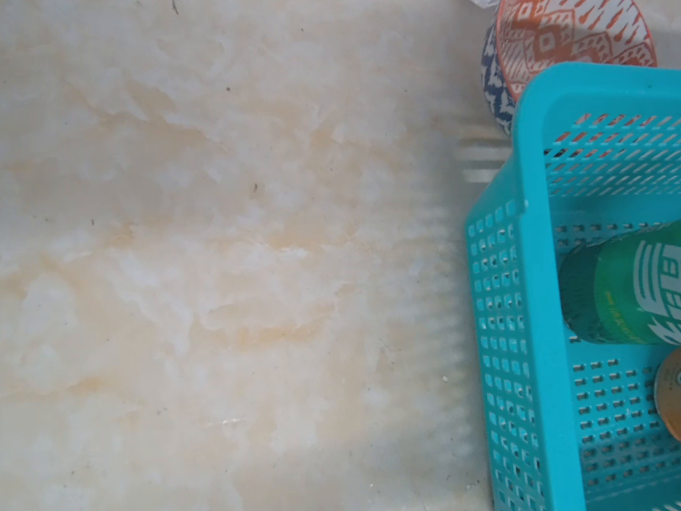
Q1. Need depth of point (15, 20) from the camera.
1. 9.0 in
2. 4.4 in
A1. 1

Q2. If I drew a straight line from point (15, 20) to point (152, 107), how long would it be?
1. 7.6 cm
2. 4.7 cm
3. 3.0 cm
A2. 1

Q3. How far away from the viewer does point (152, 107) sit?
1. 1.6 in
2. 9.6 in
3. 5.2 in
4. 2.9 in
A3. 2

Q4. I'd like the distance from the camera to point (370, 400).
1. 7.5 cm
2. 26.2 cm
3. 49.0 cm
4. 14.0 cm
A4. 2

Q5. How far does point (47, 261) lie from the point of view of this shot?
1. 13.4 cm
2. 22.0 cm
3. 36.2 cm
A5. 2

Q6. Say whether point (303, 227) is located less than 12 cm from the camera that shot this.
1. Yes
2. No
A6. 2

